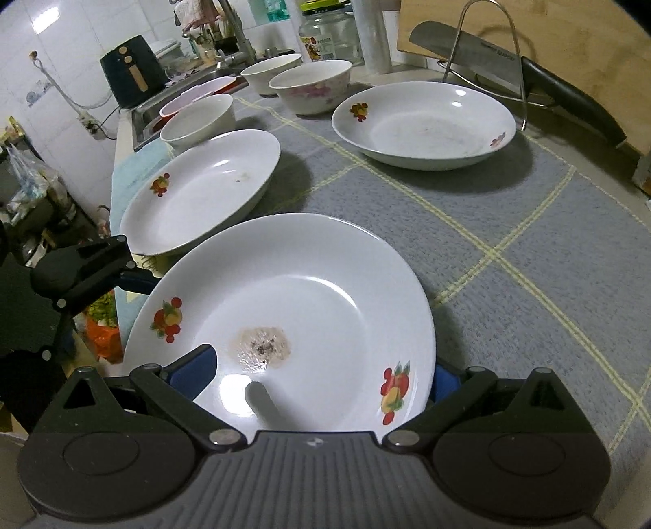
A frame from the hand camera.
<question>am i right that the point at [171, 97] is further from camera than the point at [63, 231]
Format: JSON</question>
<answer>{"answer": false}</answer>
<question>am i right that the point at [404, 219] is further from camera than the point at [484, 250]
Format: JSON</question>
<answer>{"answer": true}</answer>
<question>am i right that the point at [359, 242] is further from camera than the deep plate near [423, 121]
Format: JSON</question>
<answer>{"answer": false}</answer>
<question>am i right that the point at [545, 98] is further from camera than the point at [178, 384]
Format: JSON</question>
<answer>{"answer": true}</answer>
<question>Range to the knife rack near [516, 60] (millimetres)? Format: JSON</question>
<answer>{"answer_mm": 193}</answer>
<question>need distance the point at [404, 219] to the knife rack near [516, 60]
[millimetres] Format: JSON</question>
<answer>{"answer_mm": 223}</answer>
